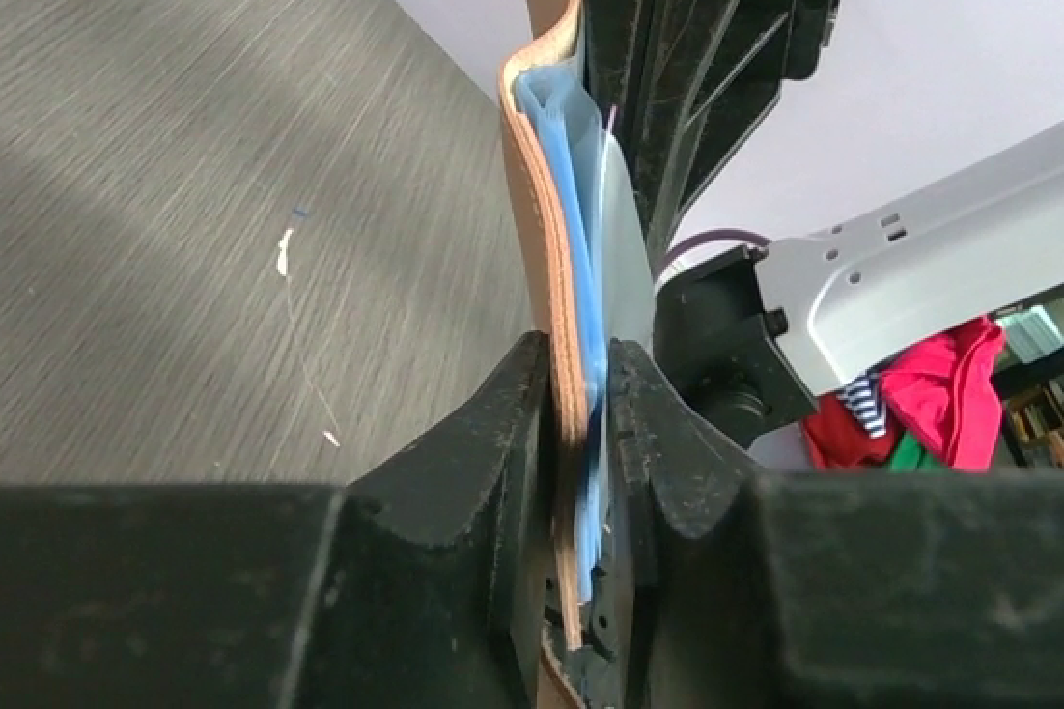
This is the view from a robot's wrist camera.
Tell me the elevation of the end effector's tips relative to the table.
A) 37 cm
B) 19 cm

B

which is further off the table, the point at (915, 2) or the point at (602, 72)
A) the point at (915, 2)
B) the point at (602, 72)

A

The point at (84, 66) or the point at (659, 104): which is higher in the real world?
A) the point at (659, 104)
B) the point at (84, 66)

A

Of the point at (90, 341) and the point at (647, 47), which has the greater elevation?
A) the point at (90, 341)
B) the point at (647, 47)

B

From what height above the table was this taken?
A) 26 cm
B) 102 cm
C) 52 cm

A

